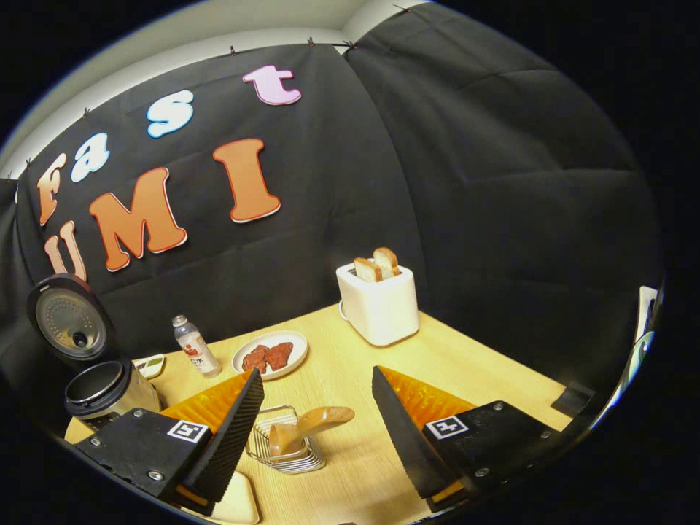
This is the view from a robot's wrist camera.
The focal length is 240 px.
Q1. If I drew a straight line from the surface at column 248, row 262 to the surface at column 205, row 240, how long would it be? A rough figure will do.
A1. 6 in

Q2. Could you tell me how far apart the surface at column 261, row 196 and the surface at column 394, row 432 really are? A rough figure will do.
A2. 29 in

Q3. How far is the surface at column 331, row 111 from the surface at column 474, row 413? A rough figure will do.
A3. 37 in

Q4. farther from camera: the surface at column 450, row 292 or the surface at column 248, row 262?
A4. the surface at column 450, row 292

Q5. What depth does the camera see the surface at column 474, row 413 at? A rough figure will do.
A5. 3 in

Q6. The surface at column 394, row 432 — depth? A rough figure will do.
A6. 3 in

